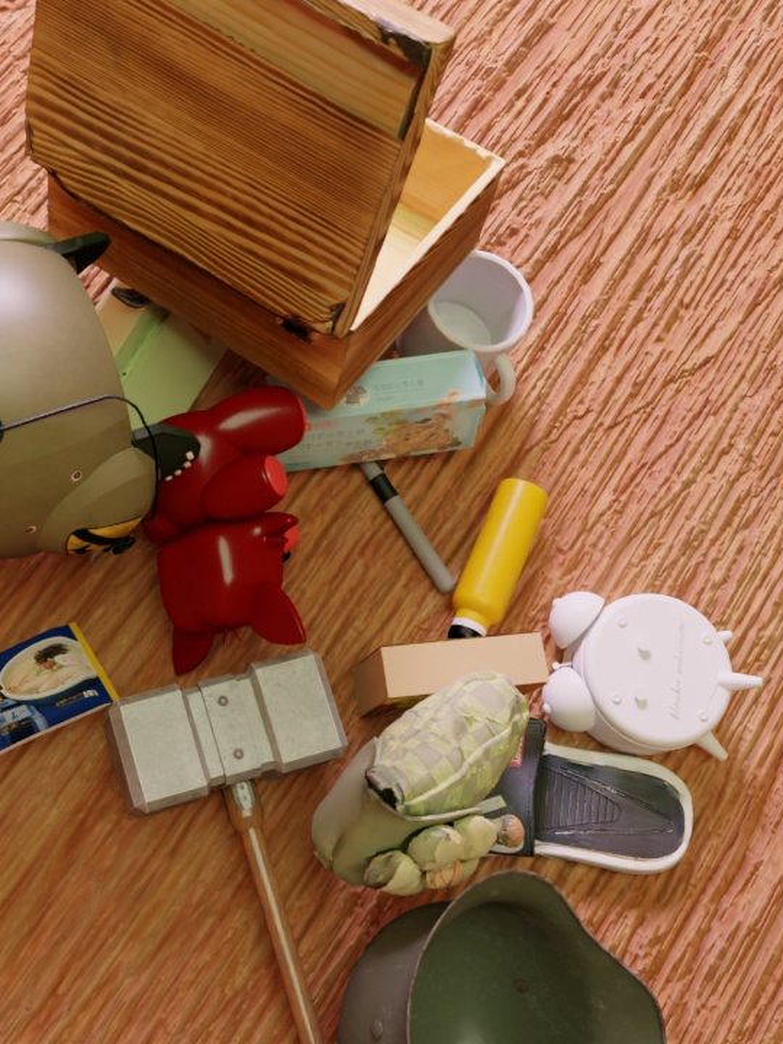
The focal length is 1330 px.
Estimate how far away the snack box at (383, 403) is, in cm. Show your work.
Opposite edges: (280, 455), (479, 426)
Physical span ≈ 16.4 cm
Span in the image = √((479 − 280)² + (455 − 426)²) = 201 px
Distance from the camera = focal length × physical span ÷ span in the image = 1330 × 16.4 ÷ 201 = 108.5 cm
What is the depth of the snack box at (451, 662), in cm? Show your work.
Opposite edges: (353, 683), (545, 657)
Physical span ≈ 15.0 cm
Span in the image = √((545 − 353)² + (683 − 657)²) = 194 px
Distance from the camera = focal length × physical span ÷ span in the image = 1330 × 15.0 ÷ 194 = 102.8 cm
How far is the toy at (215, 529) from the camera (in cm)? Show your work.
Opposite edges: (191, 411), (190, 672)
Physical span ≈ 19.8 cm
Span in the image = √((191 − 190)² + (672 − 411)²) = 261 px
Distance from the camera = focal length × physical span ÷ span in the image = 1330 × 19.8 ÷ 261 = 100.9 cm
